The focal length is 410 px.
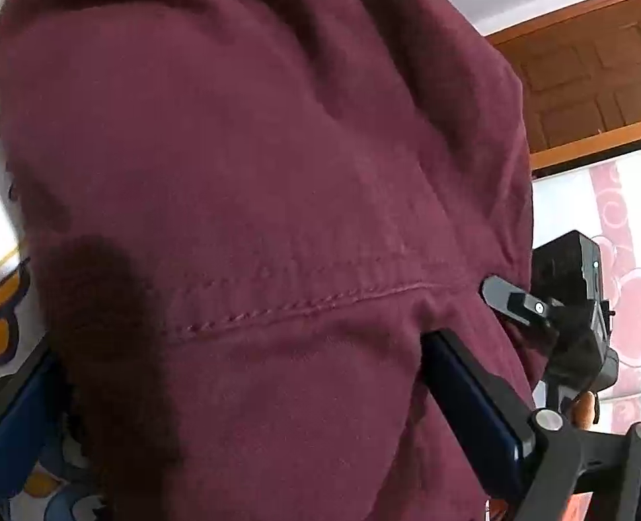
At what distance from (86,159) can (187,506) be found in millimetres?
82

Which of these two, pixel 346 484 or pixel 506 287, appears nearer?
pixel 346 484

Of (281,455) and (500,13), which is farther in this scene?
(500,13)

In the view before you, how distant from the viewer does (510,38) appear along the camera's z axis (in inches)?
66.46

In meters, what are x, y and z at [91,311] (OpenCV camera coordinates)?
(-0.047, 0.012, 0.075)

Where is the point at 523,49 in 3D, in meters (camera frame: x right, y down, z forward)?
(1.068, -0.994, 1.656)

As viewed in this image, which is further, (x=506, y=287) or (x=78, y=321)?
(x=506, y=287)

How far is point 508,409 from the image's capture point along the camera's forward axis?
0.260 feet

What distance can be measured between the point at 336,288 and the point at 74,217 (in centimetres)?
6.0

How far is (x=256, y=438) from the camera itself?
8.2 cm

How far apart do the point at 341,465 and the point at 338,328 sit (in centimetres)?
3.5

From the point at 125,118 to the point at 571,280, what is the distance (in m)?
0.301

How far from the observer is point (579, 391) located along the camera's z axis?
0.230 meters

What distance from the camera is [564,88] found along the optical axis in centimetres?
155.3

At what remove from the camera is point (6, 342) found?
0.079 metres

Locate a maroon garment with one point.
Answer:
(250, 162)

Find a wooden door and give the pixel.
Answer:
(633, 68)

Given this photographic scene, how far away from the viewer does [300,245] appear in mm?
90

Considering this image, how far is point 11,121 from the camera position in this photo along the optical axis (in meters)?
0.077
